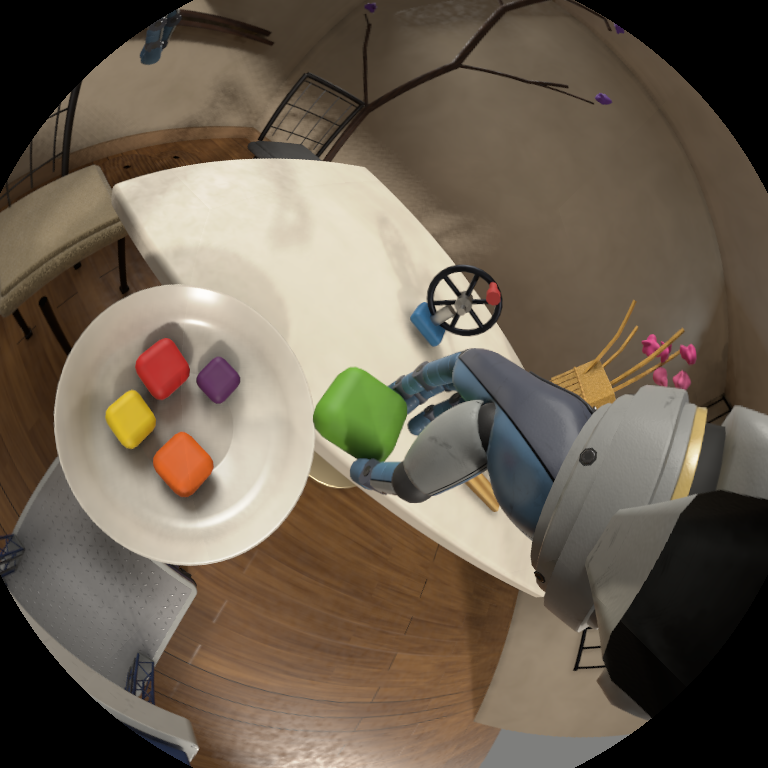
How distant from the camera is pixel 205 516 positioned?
0.180 m

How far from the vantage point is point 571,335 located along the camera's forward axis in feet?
6.105

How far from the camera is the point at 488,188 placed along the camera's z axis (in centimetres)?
142.5

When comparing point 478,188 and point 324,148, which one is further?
point 478,188

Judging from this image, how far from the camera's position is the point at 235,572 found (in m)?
0.674

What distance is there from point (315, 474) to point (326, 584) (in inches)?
20.60

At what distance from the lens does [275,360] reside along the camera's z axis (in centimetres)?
26.9

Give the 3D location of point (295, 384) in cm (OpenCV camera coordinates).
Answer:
(-9.5, 0.1, 26.7)

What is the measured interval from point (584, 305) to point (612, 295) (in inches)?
11.54

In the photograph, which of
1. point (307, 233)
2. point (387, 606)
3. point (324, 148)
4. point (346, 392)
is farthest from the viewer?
point (324, 148)

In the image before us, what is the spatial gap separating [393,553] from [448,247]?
218.6 cm

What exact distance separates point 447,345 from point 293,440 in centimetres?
51.7

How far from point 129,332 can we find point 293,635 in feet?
4.013

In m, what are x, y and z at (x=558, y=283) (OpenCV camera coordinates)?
(1.418, -0.817, 1.656)

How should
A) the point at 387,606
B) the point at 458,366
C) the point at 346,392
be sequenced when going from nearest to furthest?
the point at 458,366 < the point at 346,392 < the point at 387,606

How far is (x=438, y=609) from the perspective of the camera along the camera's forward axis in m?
1.192

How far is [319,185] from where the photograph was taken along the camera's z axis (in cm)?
55.9

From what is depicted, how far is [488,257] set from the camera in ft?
5.857

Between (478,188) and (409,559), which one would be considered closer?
(409,559)

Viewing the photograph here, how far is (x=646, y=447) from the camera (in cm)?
2.6

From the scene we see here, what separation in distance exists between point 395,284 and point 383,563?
4.202 ft

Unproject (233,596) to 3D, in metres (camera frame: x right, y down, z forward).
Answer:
(-0.566, 0.799, 0.618)

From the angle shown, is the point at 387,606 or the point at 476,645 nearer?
the point at 387,606
